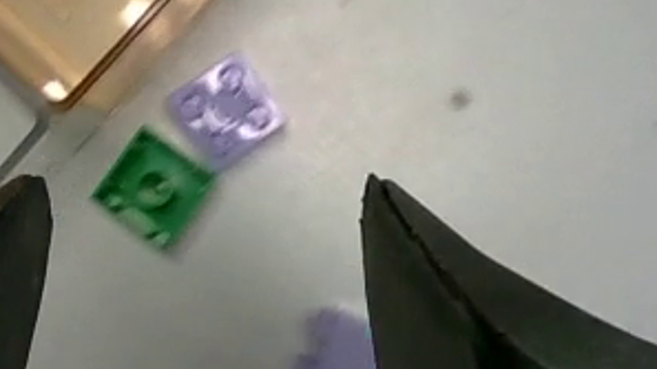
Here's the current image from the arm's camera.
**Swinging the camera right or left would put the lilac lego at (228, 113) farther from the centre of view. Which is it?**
right

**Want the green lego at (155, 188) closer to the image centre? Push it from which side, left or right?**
left

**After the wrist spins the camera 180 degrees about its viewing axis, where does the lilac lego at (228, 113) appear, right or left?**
right

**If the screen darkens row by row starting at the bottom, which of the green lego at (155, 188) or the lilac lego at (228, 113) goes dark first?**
the green lego

